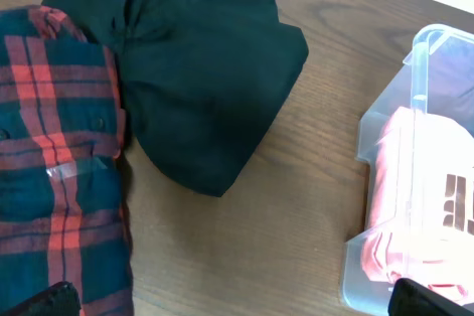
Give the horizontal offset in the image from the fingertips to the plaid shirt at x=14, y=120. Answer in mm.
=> left 177 mm
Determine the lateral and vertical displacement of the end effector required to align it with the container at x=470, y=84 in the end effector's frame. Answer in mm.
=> right 248 mm / up 17 mm
